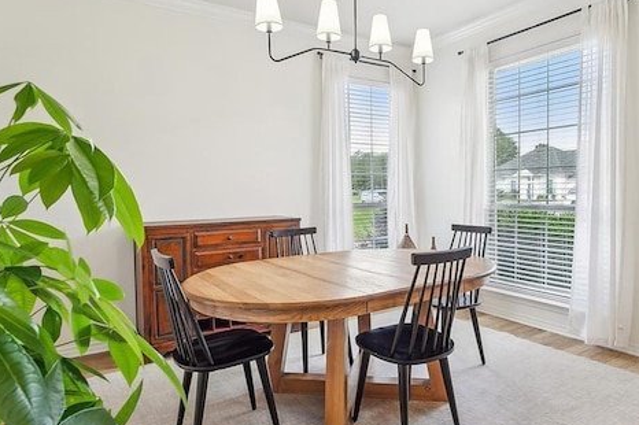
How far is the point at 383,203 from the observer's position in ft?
16.0

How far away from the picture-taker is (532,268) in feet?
12.6

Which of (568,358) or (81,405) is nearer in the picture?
(81,405)

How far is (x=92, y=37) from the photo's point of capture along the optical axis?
3572 mm

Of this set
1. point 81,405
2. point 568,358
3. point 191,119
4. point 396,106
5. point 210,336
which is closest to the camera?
point 81,405

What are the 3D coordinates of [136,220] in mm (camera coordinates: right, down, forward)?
(-293, 12, 781)

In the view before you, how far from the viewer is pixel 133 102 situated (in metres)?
3.72

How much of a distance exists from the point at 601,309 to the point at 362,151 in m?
2.59

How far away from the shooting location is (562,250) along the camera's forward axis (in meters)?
3.57

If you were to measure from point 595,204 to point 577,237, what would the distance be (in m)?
0.29

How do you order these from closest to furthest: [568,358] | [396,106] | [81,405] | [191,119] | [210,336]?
1. [81,405]
2. [210,336]
3. [568,358]
4. [191,119]
5. [396,106]

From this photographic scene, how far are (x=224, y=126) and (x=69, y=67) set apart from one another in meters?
1.16

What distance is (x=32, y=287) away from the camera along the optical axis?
0.77 m

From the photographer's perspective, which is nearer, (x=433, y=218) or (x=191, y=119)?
(x=191, y=119)

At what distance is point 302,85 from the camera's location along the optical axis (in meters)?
4.38

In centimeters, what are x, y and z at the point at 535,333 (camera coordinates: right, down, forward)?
(175, 98, 359)

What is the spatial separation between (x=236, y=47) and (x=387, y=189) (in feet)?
6.63

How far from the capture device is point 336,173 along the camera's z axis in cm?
442

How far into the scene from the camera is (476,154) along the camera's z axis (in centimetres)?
419

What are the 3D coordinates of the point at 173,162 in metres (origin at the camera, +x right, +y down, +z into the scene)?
(-1.17, -0.41, 3.87)

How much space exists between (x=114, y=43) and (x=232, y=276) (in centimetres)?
227

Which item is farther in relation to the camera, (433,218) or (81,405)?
(433,218)

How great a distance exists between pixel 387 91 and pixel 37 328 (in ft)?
14.9
